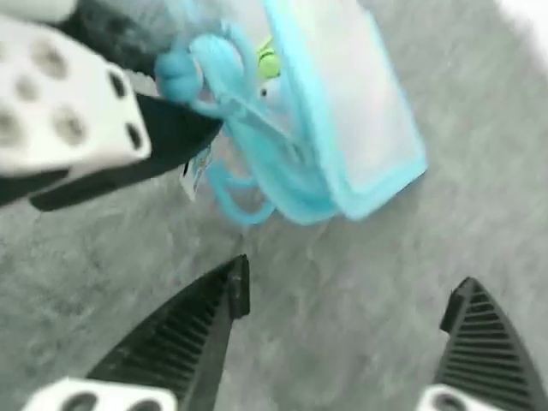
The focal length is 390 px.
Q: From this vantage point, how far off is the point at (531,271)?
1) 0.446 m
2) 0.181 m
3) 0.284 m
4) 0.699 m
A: 3) 0.284 m
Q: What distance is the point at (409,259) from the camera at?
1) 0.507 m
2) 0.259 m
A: 2) 0.259 m
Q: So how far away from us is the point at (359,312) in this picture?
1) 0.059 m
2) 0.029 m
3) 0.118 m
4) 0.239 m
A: 4) 0.239 m
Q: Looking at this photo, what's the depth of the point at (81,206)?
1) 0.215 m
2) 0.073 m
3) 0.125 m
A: 1) 0.215 m
